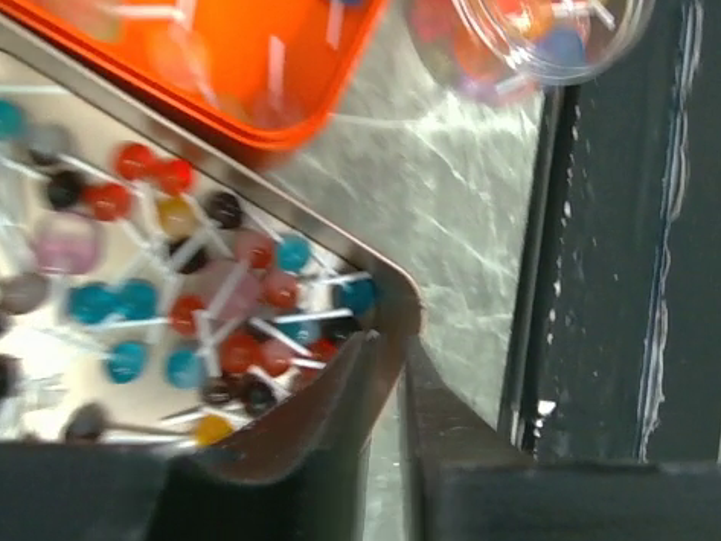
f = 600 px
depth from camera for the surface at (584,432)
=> I'd estimate 28.5 cm.
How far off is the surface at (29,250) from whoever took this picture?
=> It's 21.0 cm away.
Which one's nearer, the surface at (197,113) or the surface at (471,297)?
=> The surface at (197,113) is nearer.
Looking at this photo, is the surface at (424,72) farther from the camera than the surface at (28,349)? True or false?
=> True
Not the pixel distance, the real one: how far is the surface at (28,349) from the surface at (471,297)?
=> Straight line: 17.5 cm.
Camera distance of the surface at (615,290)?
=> The camera is 29.1 cm from the surface at (615,290).
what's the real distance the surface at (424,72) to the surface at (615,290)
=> roughly 14.2 cm
